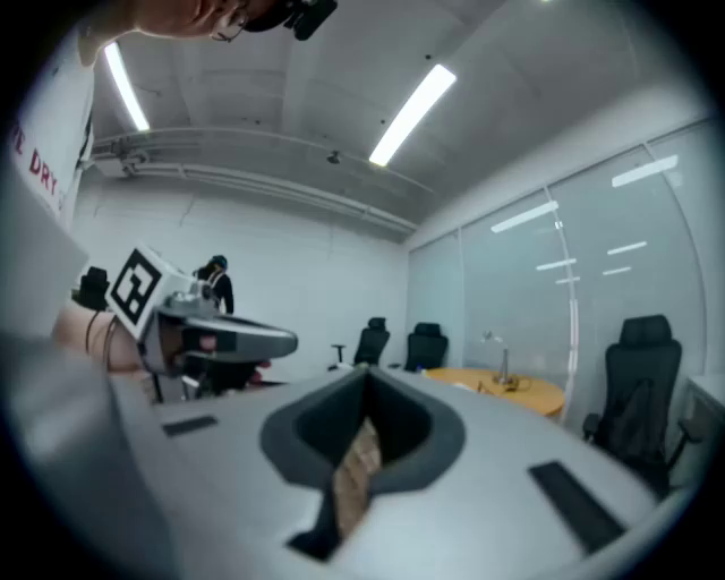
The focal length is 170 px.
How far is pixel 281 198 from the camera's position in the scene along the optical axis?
2.57 meters

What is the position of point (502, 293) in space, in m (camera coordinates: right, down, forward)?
(1.331, 0.091, 1.415)

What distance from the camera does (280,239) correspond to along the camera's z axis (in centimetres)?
246.8

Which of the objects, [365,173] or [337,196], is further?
[365,173]

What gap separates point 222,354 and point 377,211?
8.804 feet

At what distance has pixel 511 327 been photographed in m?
1.27

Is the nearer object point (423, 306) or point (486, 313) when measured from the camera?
point (486, 313)

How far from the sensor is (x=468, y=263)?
1850 millimetres

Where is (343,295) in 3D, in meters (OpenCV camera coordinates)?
(-0.366, 0.163, 2.665)

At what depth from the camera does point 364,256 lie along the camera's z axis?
2.92m

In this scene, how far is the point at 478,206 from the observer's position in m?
1.78

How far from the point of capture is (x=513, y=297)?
1.30 m

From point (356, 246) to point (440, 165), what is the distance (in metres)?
2.00

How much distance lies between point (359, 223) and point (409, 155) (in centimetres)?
144.2

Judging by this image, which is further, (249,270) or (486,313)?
(249,270)

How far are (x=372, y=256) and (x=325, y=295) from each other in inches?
41.72

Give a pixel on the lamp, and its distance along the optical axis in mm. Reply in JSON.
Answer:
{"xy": [504, 369], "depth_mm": 948}

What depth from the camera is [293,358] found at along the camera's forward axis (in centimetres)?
223.7
